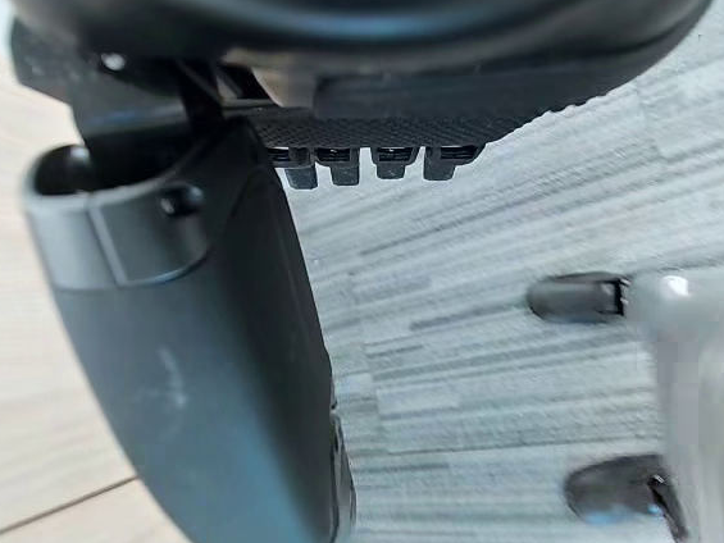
Input: Judging from the image, how far is the spot at pixel (28, 343) from the spot at pixel (377, 366)?
Options: 88 mm | 454 mm | 263 mm | 152 mm
Output: 454 mm
Input: Estimate the camera's range to the spot at pixel (377, 366).
Options: 1358 mm | 661 mm
Output: 661 mm
Input: Compute the depth of the spot at pixel (12, 357) in camera coordinates.
Options: 614 mm | 355 mm
Output: 355 mm
Input: The spot at pixel (128, 168) vs the spot at pixel (397, 462): is the first one nearer the camera?
Options: Yes | No
Output: Yes
